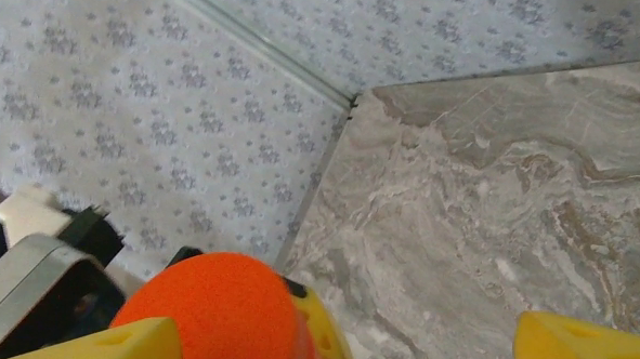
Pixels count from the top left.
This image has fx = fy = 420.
does the gripper need to shift right to line up with the round red-orange cap at [229, 303]
Answer: No
tcp to the round red-orange cap at [229, 303] along the approach axis, how far
Give it in cm.
Answer: Around 1.4 centimeters
